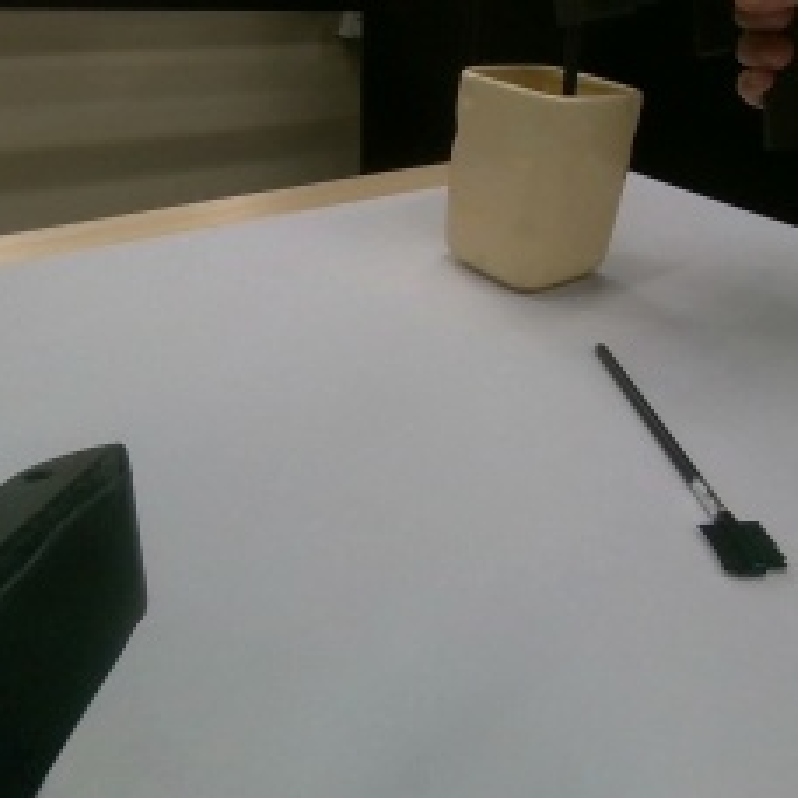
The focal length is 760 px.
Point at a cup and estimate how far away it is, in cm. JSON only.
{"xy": [544, 145], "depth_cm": 39.4}
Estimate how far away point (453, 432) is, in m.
0.32
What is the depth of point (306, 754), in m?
0.19
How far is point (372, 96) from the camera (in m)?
1.42
